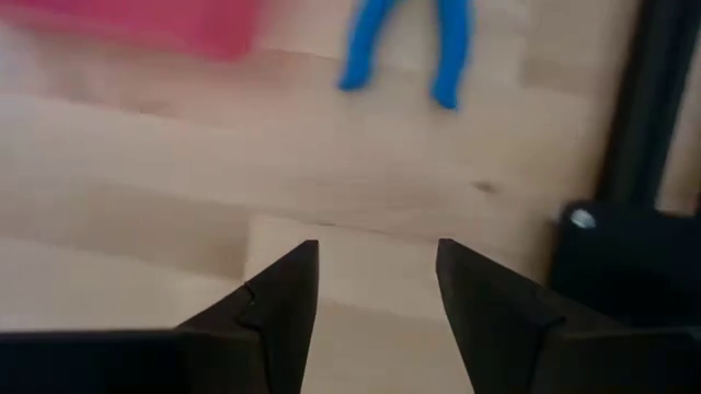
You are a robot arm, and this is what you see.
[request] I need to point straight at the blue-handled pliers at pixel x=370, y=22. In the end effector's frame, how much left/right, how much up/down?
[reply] Shift 0.001 m right and 0.075 m up.
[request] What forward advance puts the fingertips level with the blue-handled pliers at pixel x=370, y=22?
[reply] 0.116 m in the pointing direction.
